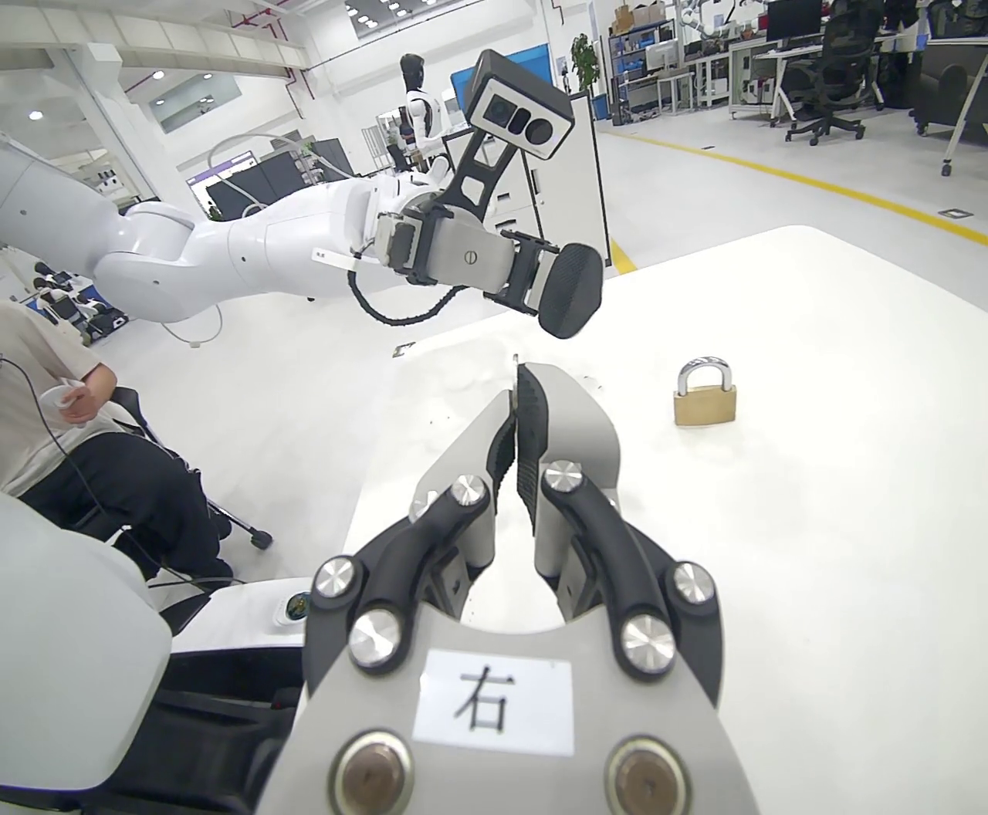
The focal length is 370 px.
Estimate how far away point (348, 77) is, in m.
4.788
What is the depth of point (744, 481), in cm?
24.2
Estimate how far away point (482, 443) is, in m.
0.100
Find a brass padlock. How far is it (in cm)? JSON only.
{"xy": [708, 403], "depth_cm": 27.6}
